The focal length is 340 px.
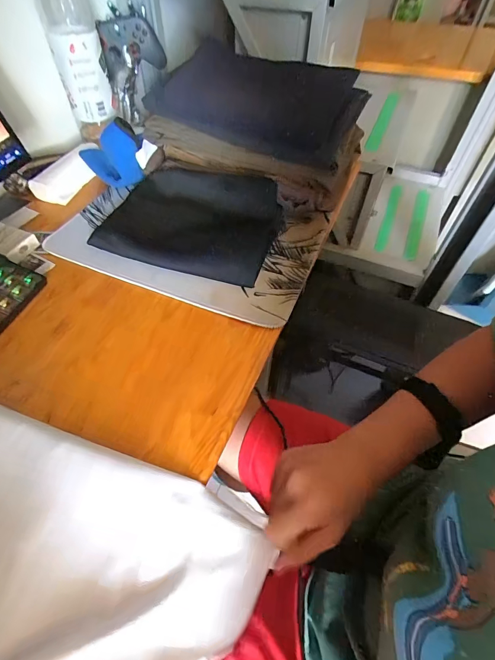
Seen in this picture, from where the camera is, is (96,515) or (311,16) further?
(311,16)

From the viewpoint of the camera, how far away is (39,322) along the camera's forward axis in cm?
45.2

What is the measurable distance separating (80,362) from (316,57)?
34.68 inches

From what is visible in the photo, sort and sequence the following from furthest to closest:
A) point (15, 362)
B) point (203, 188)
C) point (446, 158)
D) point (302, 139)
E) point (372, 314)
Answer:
1. point (446, 158)
2. point (372, 314)
3. point (302, 139)
4. point (203, 188)
5. point (15, 362)

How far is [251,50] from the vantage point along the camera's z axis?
68.0 centimetres

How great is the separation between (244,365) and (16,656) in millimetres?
305

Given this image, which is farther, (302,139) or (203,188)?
(302,139)

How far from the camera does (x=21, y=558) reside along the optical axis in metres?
0.305

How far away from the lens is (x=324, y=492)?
340mm

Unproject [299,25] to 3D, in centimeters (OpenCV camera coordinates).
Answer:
(10.2, -59.5, 63.2)

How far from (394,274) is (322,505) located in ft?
2.782

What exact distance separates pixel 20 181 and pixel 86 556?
620 mm

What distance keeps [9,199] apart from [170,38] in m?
0.582

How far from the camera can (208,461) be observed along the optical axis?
1.193 ft

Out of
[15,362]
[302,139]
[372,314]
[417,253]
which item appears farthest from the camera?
[417,253]

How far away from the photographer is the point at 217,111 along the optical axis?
801mm

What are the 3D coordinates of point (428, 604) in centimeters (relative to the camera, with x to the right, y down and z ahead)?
(13.9, 21.0, 29.0)

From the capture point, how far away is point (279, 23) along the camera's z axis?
628 millimetres

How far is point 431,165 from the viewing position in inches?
52.51

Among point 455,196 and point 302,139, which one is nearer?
point 302,139

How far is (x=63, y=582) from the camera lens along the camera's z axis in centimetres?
29.8

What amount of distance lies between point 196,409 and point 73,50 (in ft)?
1.997

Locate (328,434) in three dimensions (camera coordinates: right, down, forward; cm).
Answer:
(13.6, 17.4, 60.5)
